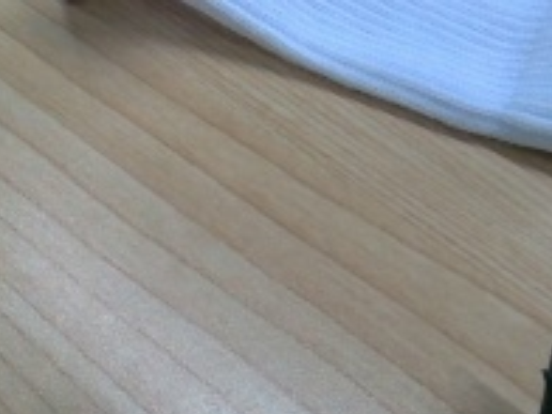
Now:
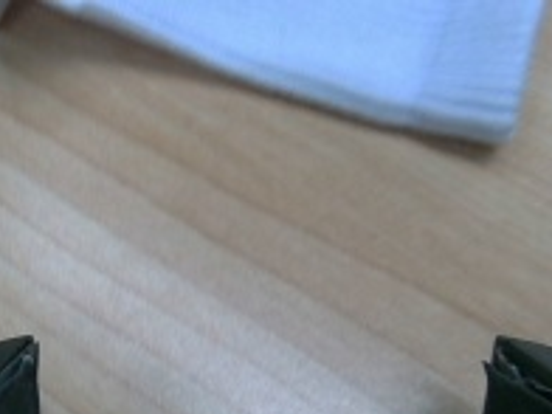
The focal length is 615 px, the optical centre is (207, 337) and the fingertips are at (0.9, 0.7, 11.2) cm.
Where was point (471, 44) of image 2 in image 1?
out of view
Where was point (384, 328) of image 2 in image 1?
[463, 335]
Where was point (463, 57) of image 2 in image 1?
out of view
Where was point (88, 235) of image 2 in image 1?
[151, 211]
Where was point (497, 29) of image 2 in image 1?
out of view
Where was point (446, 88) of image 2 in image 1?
[537, 100]
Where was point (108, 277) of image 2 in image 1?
[172, 254]
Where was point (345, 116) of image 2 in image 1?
[426, 120]
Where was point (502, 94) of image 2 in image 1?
out of view
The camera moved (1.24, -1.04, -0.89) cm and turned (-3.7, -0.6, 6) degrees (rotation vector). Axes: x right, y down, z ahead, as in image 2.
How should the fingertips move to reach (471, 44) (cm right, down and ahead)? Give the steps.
Match in image 1: out of view, so can't triangulate
Estimated depth ≈ 13.6 cm
Right of the camera = (x - centre x) * depth / focal length = (471 - 207) * 13.6 / 615 = 5.8 cm
Down from the camera = (y - centre y) * depth / focal length = (44 - 337) * 13.6 / 615 = -6.5 cm
Offset = (right, down, depth) - fingertips = (5.8, -6.5, 13.6) - (0.9, 0.7, 11.2) = (4.9, -7.2, 2.4) cm
Between the fingers? no
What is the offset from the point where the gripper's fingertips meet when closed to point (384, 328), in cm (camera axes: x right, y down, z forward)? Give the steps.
Match in image 1: (463, 335)
Lens distortion: small
With the camera's turn undone = (463, 335) rotated by (3.7, 0.6, -6) degrees = (468, 268)
Disparity in x = 468 - 384 = 84 px
Pixels from centre = 468 - 207 = 261 px
Depth = (focal length * move right - pixels from centre * move ahead) / disparity = (615 * 1.24 - 261 * (-0.89)) / 84 = (762.6 - (-232.29)) / 84 = 994.89 / 84 = 11.8 cm
Right of the camera = (x - centre x) * depth / focal length = (384 - 207) * 11.8 / 615 = 3.4 cm
Down from the camera = (y - centre y) * depth / focal length = (328 - 337) * 11.8 / 615 = -0.2 cm
Offset = (right, down, depth) - fingertips = (3.4, -0.2, 11.8) - (0.9, 0.7, 11.2) = (2.5, -0.9, 0.6) cm
Between the fingers? maybe
